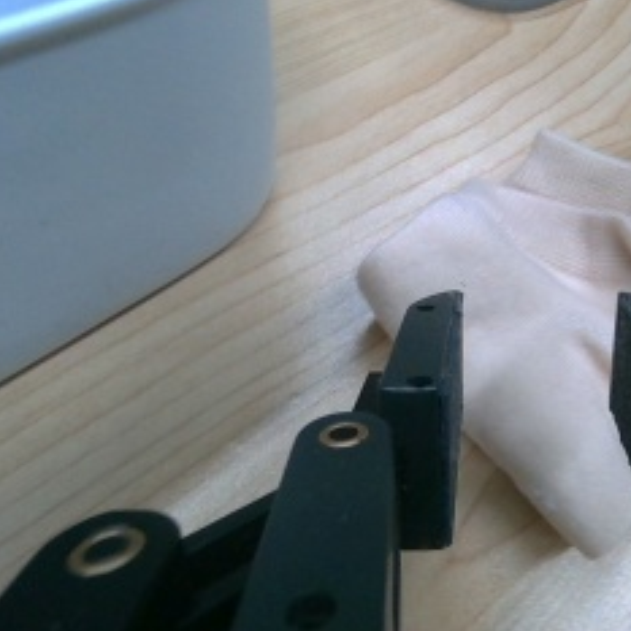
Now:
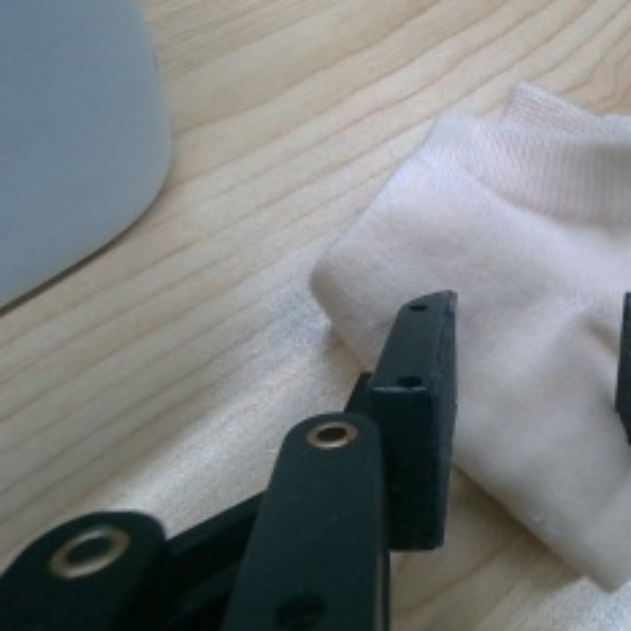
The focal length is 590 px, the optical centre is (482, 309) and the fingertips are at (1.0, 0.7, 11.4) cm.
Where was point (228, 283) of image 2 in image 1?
[317, 285]
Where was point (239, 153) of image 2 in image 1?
[324, 175]
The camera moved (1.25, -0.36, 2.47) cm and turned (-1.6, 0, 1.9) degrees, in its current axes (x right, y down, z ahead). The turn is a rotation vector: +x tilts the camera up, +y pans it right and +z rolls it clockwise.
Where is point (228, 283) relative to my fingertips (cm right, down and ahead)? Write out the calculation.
In image 1: (317, 285)
Lens distortion: small
Corrected for the turn = (317, 285) rotated by (1.6, 0, -1.9) degrees = (316, 274)
Disparity in x = 316 - 228 = 88 px
Pixels from centre = 316 - 482 = -166 px
Depth = (focal length * move right - pixels from centre * move ahead) / disparity = (590 * 1.25 - (-166) * 2.47) / 88 = (737.5 - (-410.02)) / 88 = 1147.52 / 88 = 13.0 cm
Right of the camera = (x - centre x) * depth / focal length = (228 - 482) * 13.0 / 590 = -5.6 cm
Down from the camera = (y - centre y) * depth / focal length = (283 - 309) * 13.0 / 590 = -0.6 cm
Offset = (right, down, depth) - fingertips = (-5.6, -0.6, 13.0) - (1.0, 0.7, 11.4) = (-6.6, -1.3, 1.6) cm
Between the fingers? no
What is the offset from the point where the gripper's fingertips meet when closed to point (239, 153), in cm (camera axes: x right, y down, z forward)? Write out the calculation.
In image 1: (324, 175)
Lens distortion: small
Corrected for the turn = (324, 175) rotated by (1.6, 0, -1.9) degrees = (318, 163)
Disparity in x = 318 - 239 = 79 px
Pixels from centre = 318 - 482 = -164 px
Depth = (focal length * move right - pixels from centre * move ahead) / disparity = (590 * 1.25 - (-164) * 2.47) / 79 = (737.5 - (-405.08)) / 79 = 1142.58 / 79 = 14.5 cm
Right of the camera = (x - centre x) * depth / focal length = (239 - 482) * 14.5 / 590 = -6.0 cm
Down from the camera = (y - centre y) * depth / focal length = (153 - 309) * 14.5 / 590 = -3.8 cm
Offset = (right, down, depth) - fingertips = (-6.0, -3.8, 14.5) - (1.0, 0.7, 11.4) = (-7.0, -4.5, 3.1) cm
Between the fingers? no
